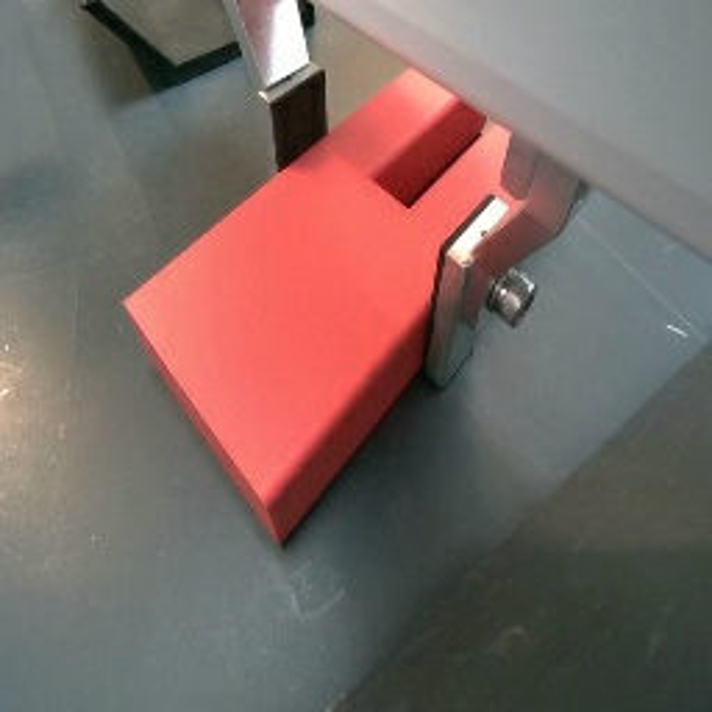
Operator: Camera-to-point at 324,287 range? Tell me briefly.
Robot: I'd say 12.8 cm.
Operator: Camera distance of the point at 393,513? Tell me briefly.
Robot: Approximately 11.7 cm.
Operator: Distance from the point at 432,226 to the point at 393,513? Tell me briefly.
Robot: Straight line: 6.8 cm.
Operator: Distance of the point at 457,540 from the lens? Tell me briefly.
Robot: It's roughly 11.4 cm from the lens.
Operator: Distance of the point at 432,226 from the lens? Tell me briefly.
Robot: About 13.8 cm.
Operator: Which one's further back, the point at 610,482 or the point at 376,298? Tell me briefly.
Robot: The point at 376,298 is deeper.
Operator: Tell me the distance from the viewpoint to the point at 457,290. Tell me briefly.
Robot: I'd estimate 11.2 cm.
